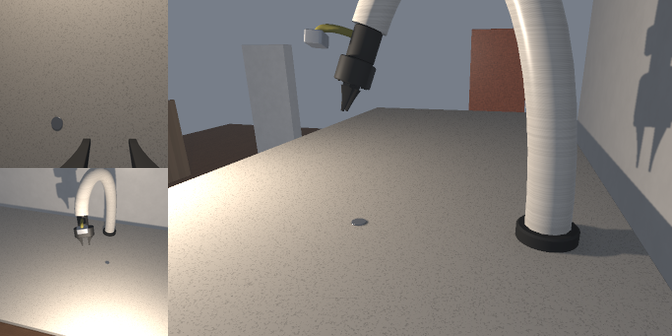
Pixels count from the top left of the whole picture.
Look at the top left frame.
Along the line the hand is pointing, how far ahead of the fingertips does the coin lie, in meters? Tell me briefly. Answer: 0.154 m forward.
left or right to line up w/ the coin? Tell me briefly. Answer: Left, no doubt.
